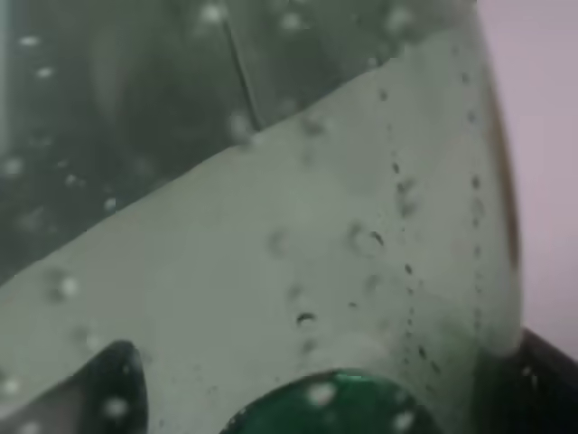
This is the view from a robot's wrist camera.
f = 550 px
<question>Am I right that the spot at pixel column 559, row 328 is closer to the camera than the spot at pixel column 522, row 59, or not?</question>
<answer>yes</answer>
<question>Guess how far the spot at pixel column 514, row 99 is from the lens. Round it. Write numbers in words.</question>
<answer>thirty-five centimetres</answer>
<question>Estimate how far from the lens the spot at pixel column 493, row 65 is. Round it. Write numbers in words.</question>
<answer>thirty-nine centimetres</answer>
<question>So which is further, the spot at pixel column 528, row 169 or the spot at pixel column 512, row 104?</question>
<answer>the spot at pixel column 512, row 104</answer>
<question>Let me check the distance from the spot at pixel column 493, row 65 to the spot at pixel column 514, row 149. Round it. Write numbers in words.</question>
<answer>ten centimetres</answer>
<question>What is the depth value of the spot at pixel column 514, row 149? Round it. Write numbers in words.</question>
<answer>thirty-two centimetres</answer>
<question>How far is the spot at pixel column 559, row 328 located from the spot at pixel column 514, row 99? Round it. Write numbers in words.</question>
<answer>eighteen centimetres</answer>
